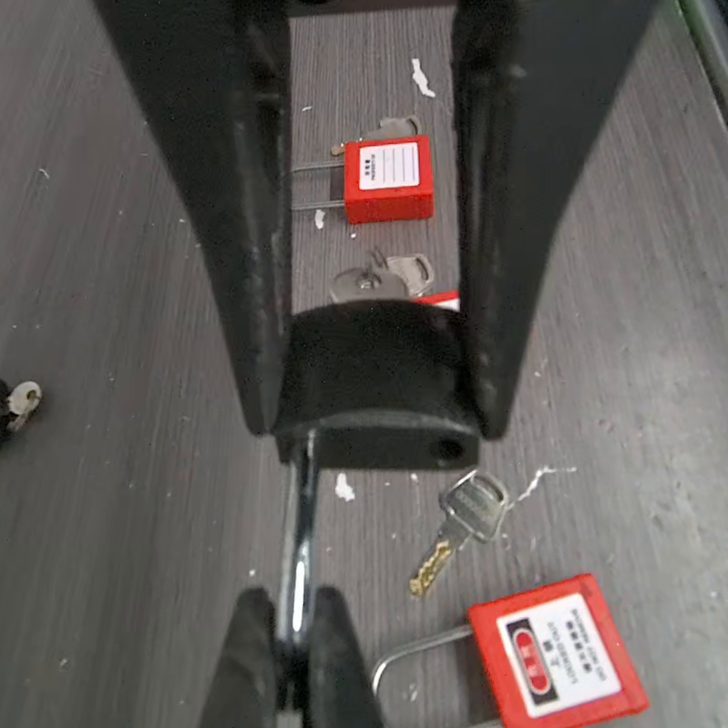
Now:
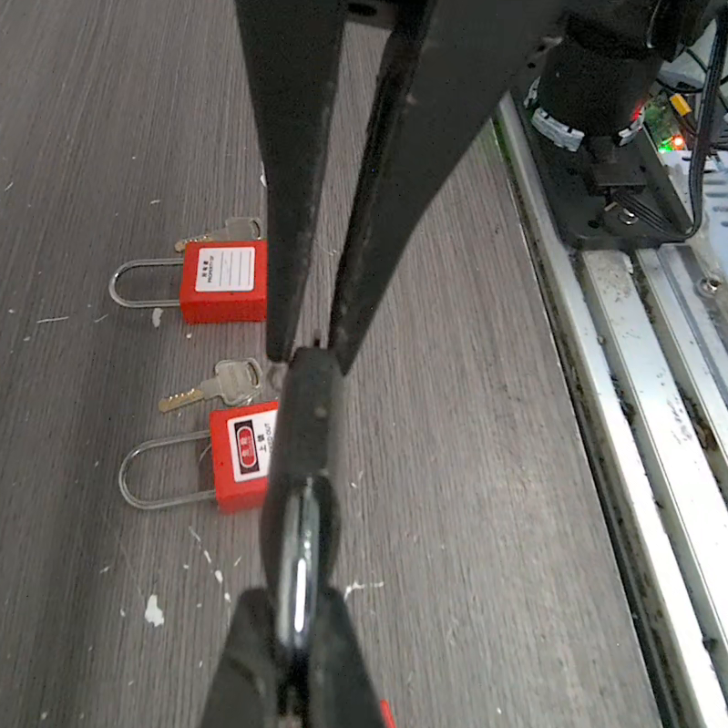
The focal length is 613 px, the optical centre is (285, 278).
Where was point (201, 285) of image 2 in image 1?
[365, 183]
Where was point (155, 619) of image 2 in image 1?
[345, 494]
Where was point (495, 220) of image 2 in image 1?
[683, 98]
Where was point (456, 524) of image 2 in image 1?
[655, 413]
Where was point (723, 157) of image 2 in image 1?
out of view
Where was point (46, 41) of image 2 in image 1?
out of view
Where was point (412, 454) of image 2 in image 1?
[601, 343]
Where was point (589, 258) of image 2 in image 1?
out of view
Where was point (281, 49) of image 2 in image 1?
moved
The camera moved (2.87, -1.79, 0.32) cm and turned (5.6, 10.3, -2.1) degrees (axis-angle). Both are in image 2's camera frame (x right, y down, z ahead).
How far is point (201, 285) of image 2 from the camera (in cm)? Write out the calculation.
Same point in image 1: (365, 183)
Lens distortion: small
Corrected for the turn = (365, 183) rotated by (-5.6, -10.3, 2.1) degrees = (256, 245)
Parallax in x = 256 − 201 = 55 px
Pixels from centre = 256 − 285 = -29 px
Depth = (focal length × move right − pixels from centre × move ahead) / parallax = (613 × 2.87 − (-29) × 0.32) / 55 = (1759.31 − (-9.28)) / 55 = 1768.59 / 55 = 32.2 cm
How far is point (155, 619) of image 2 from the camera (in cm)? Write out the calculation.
Same point in image 1: (345, 494)
Lens distortion: small, but non-square pixels can throw off triangulation
Estimated depth ≈ 24.7 cm
